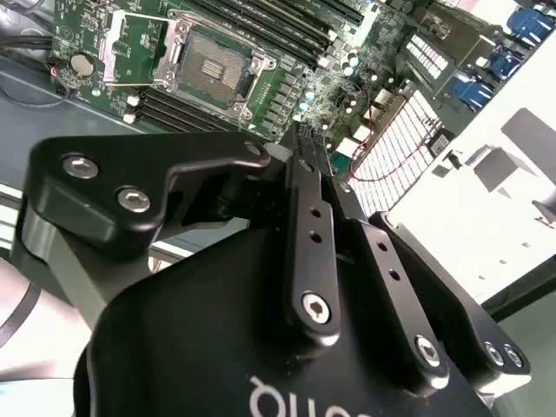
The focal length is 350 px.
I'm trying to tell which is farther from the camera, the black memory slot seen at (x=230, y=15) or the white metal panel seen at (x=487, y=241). the white metal panel
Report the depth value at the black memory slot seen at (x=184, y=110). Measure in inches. about 13.8 inches
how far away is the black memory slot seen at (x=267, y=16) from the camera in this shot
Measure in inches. about 11.5 inches
